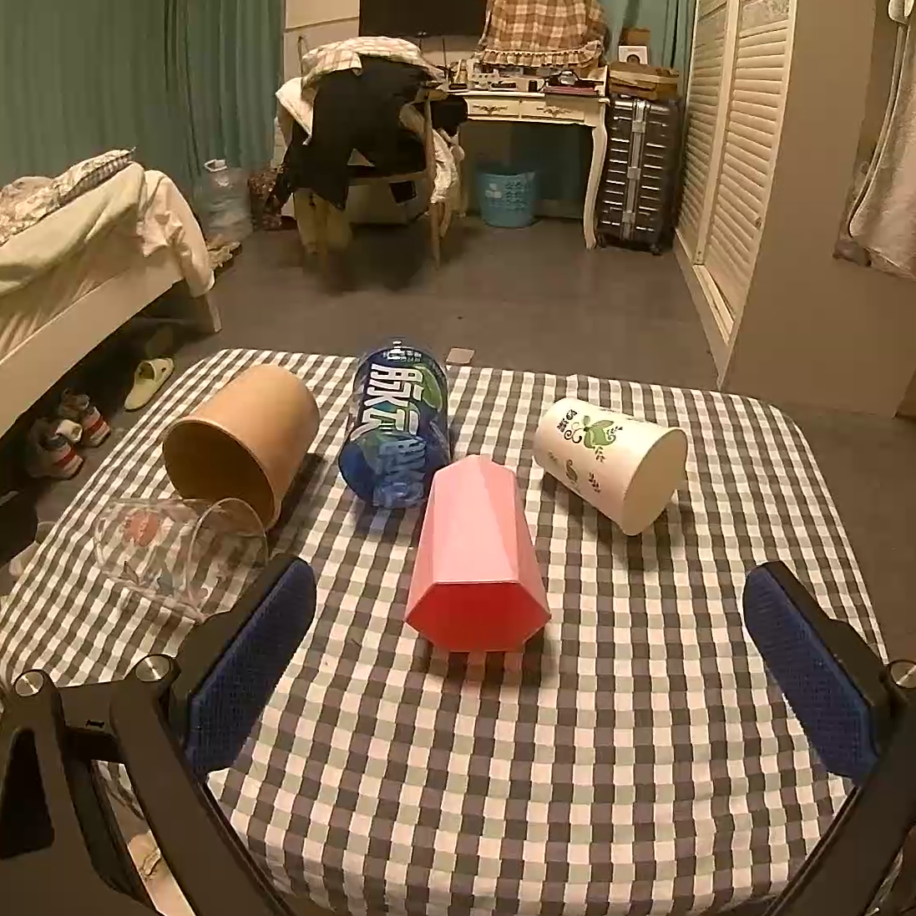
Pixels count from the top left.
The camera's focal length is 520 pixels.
**Measuring sideways from the white printed cup located at (610, 460), which edge of the frame, right or left, could a ruler reach only in the longest distance?**
left

**Hauling the blue labelled plastic cup located at (393, 427) over to the white printed cup located at (610, 460), which side of the blue labelled plastic cup located at (393, 427) is the trailing side, left or right?**
left

**Should a gripper that must stay clear of the brown paper cup located at (240, 440) avoid moving right from the pink faceted cup located at (478, 562), as seen by the camera?**
no

**Drawing a vertical line through the blue labelled plastic cup located at (393, 427), how many of the brown paper cup located at (240, 440) and the blue labelled plastic cup located at (393, 427) lie strictly to its left in the picture: none or one?**
one

